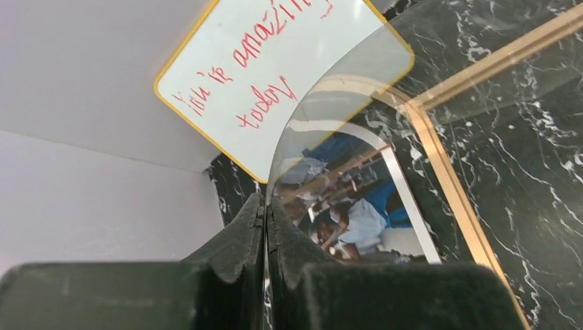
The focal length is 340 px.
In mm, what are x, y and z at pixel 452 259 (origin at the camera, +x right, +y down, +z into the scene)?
(209, 123, 456)

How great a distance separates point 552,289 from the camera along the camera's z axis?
15.34 inches

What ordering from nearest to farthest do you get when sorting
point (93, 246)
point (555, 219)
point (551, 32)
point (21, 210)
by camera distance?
point (555, 219)
point (551, 32)
point (21, 210)
point (93, 246)

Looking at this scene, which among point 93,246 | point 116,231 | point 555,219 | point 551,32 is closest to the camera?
point 555,219

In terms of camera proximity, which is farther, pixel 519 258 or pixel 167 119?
pixel 167 119

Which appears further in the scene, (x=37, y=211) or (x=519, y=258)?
(x=37, y=211)

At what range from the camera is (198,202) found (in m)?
0.795

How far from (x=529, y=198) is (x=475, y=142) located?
9.2 cm

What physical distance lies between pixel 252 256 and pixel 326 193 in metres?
0.518

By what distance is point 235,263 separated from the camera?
76 millimetres

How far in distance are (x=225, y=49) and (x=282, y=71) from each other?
3.82 inches

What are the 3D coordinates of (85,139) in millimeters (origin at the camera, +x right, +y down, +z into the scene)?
(-396, -49, 629)

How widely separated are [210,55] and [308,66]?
6.12 inches

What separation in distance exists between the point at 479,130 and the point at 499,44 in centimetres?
11.7

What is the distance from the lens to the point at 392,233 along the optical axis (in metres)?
0.508

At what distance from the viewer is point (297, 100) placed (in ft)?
1.857

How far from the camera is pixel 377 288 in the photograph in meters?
0.033

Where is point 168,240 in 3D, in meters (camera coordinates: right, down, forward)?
(-0.249, 0.151, 0.676)

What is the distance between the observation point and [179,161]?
787mm

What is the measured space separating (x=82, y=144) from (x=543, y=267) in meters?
0.743

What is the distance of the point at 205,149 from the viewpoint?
0.789 metres

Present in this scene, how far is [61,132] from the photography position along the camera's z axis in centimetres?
59.4
